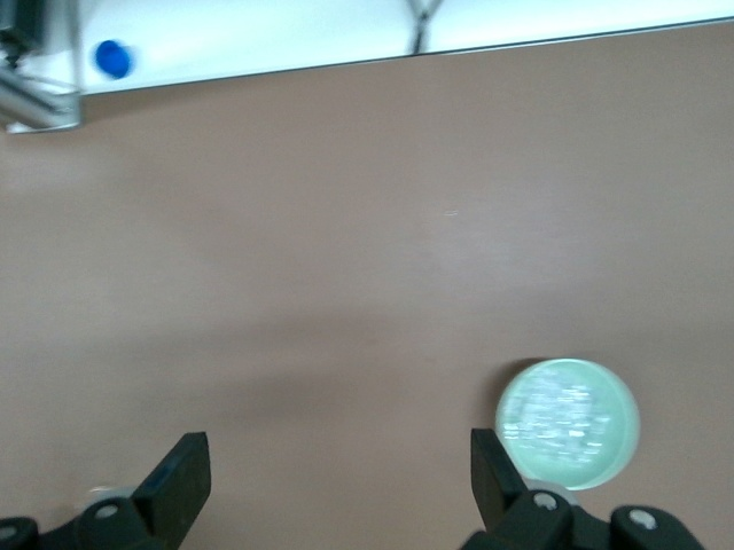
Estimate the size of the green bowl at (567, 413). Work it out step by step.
True span ≈ 14.1 cm
Edges: (499, 403), (637, 440)
Span in pixels = √((637 - 499)² + (440 - 403)²) = 143 px
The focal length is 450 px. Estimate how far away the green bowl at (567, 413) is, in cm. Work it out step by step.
Depth = focal length · true span / span in pixels = 450 · 14.1 / 143 = 44.4 cm
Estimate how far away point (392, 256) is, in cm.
51.7
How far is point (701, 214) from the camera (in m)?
0.50
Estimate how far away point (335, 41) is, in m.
0.53
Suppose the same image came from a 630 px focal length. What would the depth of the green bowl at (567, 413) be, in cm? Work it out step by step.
Depth = focal length · true span / span in pixels = 630 · 14.1 / 143 = 62.1 cm
